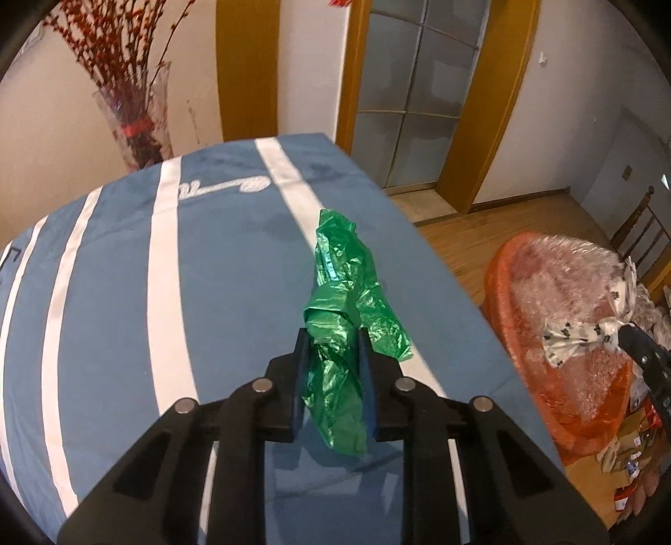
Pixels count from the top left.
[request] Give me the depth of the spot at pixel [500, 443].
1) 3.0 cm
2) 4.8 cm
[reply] 2
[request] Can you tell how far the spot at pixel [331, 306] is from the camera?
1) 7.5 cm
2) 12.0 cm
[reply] 2
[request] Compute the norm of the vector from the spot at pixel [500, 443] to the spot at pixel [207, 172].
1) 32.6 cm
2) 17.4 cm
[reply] 1
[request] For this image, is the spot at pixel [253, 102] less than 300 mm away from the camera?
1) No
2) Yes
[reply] 1
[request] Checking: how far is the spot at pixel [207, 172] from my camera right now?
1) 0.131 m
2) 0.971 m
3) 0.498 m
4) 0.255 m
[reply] 4
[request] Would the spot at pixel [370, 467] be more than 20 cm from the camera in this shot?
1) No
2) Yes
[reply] 1
